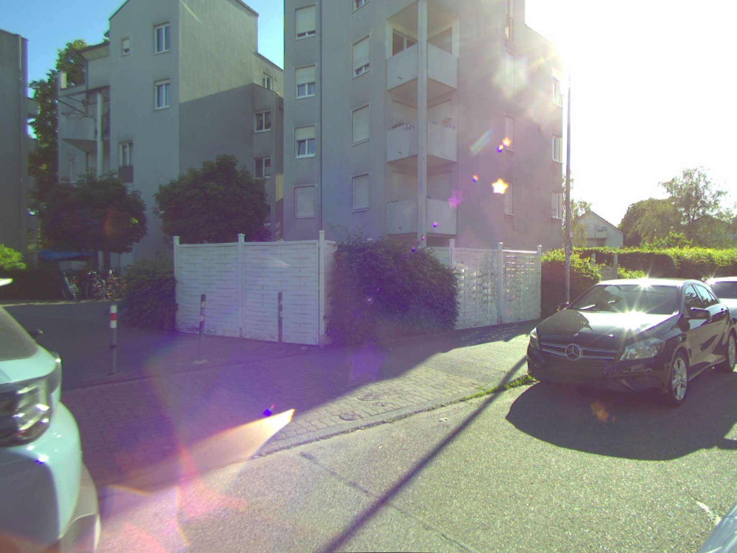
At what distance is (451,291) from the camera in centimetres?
975

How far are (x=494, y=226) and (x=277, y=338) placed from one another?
1286 centimetres

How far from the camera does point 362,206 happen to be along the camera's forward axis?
18904 millimetres

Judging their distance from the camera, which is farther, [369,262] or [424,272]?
[424,272]

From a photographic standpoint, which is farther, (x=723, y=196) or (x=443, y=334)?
(x=723, y=196)

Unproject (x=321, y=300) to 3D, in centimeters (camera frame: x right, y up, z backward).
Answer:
(-82, -41, -817)

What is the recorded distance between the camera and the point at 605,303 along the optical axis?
24.3ft

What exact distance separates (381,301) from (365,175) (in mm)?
11259

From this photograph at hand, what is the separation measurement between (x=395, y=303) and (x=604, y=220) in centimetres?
7329

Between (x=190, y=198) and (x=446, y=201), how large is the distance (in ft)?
29.3

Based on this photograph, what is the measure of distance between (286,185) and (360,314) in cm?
1516

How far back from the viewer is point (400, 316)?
28.7 ft

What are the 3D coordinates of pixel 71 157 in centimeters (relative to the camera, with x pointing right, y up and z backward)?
(-1831, 703, -2887)

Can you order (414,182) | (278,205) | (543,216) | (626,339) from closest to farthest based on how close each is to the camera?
(626,339) < (414,182) < (543,216) < (278,205)

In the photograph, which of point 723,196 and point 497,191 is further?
point 723,196

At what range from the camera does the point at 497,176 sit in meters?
18.8

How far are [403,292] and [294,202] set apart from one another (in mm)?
14237

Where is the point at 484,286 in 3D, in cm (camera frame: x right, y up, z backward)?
(281, -24, -1101)

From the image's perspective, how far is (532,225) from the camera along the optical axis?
2068 cm

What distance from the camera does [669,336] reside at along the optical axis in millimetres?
4971

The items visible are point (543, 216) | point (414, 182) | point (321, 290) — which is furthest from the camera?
point (543, 216)

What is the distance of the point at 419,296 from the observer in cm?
909

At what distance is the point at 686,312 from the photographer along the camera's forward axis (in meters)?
5.72
